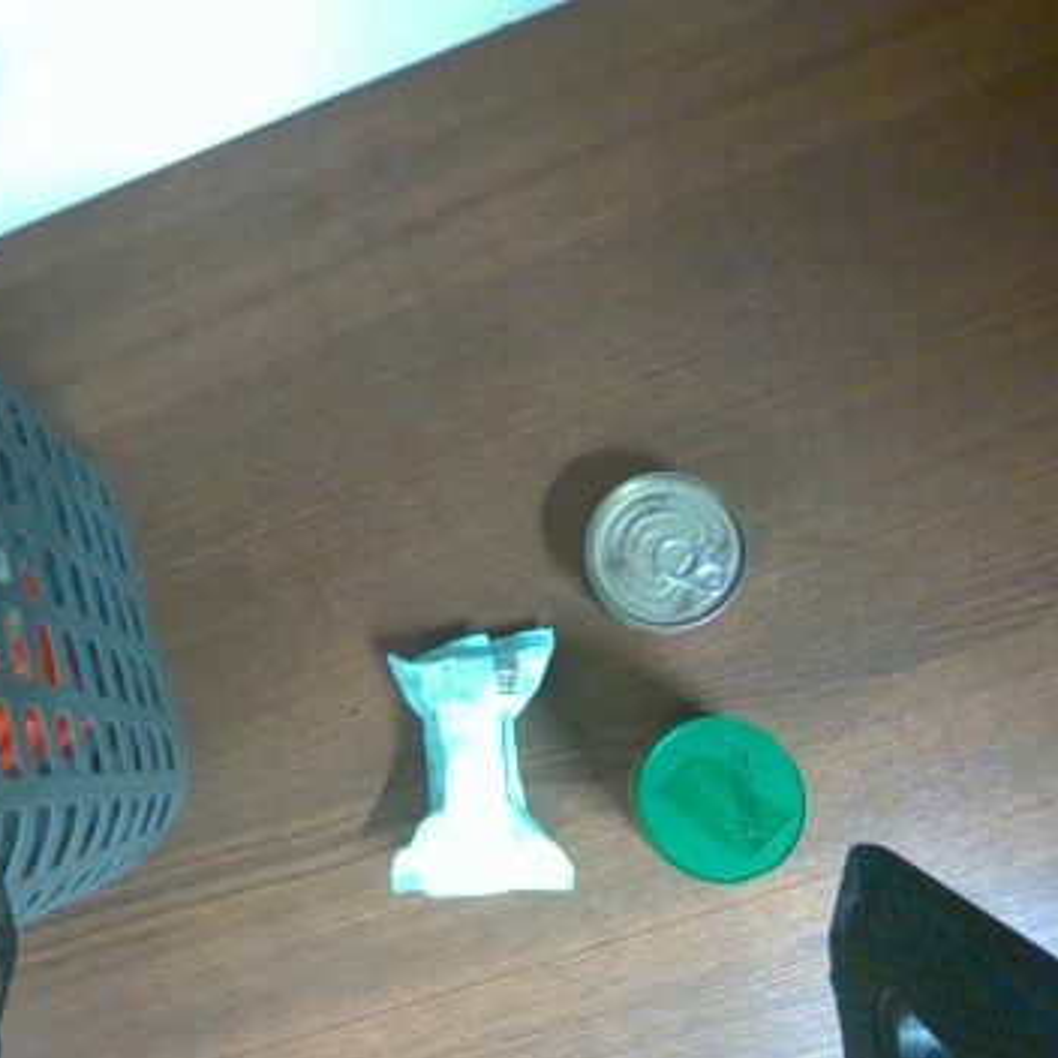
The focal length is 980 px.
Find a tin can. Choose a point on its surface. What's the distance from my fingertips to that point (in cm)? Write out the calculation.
Where the fingertips would meet: pixel (425, 896), depth ≈ 9.5 cm
Tin can: pixel (665, 545), depth ≈ 46.3 cm
Forward = object depth − fingertip depth = 46.3 − 9.5 = 36.8 cm
Right of the fingertips ≈ 11.3 cm
Down from the fingertips ≈ -3.1 cm
Straight-line distance = √(forward² + right² + down²) = √(36.8² + 11.3² + (-3.1)²) = 38.6 cm
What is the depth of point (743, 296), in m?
0.517
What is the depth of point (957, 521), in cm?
47.6
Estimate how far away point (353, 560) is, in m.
0.518
